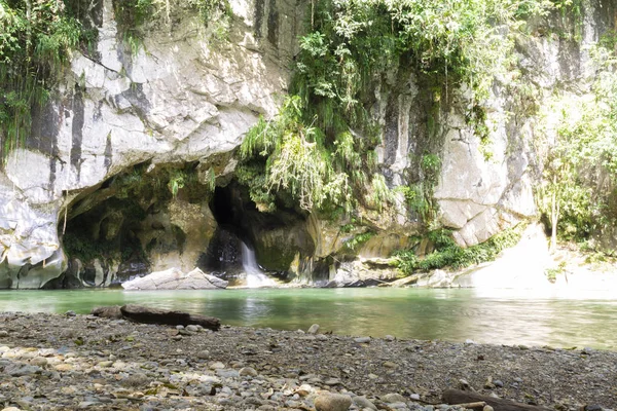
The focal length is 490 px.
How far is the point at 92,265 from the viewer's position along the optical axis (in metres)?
16.4

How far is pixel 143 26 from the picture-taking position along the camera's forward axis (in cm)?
1377

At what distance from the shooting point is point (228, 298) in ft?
35.8

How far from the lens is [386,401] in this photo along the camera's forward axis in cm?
279

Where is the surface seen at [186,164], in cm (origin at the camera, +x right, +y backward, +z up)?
(-368, -1491, 123)

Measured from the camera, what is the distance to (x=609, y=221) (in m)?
18.0

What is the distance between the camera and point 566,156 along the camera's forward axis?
17.8m

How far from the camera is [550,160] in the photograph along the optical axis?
18703 millimetres

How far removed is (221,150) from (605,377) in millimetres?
12252

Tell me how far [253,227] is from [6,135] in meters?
8.84

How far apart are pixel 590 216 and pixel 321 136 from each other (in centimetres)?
1081

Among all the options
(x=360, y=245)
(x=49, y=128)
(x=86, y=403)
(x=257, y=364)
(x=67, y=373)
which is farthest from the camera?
(x=360, y=245)

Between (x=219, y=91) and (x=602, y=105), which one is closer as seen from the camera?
(x=219, y=91)

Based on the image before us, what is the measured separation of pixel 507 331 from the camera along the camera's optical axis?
594 cm

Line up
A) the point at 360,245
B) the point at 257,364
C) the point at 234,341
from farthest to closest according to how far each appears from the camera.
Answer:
1. the point at 360,245
2. the point at 234,341
3. the point at 257,364

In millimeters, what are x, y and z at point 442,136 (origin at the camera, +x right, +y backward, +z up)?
(4693, -17250, 2427)

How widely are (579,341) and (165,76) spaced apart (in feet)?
39.7

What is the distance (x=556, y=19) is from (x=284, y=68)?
12023 mm

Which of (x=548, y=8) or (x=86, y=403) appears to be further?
(x=548, y=8)

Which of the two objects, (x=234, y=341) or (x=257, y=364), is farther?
(x=234, y=341)

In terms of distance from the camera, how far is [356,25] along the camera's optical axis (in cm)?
1368

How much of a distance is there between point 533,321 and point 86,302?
781cm

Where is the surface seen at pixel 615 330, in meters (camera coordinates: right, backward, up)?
(3.76, -6.04, -1.53)
